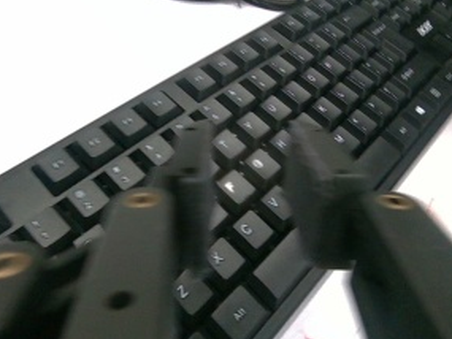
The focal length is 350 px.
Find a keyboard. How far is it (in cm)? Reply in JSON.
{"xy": [363, 65], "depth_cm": 21.8}
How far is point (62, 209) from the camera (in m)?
0.143
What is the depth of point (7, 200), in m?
0.141
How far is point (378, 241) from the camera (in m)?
0.071
